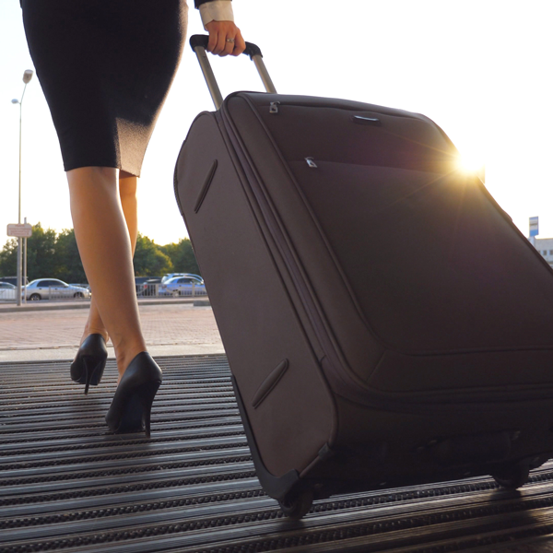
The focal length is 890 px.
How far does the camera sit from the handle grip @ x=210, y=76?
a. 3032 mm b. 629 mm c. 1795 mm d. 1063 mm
c.

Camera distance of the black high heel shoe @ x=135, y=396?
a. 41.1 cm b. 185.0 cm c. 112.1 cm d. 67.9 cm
b.

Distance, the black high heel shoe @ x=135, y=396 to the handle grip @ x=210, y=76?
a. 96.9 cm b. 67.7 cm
b.

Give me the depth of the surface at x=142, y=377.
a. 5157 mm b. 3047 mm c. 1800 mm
c.

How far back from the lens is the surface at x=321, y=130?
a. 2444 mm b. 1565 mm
b.

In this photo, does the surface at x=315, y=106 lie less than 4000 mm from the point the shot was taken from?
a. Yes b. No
a.

